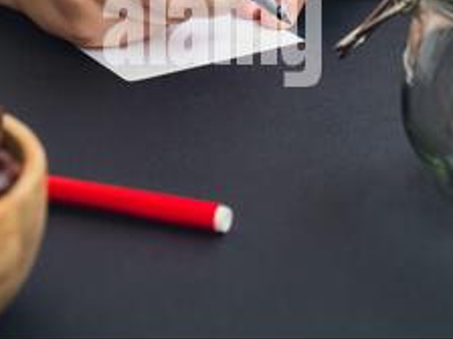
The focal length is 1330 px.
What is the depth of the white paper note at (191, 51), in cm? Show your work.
Edge pixels: (106, 69), (289, 29)
Real size ≈ 10.9 cm
Size in the image = √((289 - 106)² + (69 - 29)²) = 187 px
Depth = focal length · real size / size in the image = 1330 · 10.9 / 187 = 77.5 cm
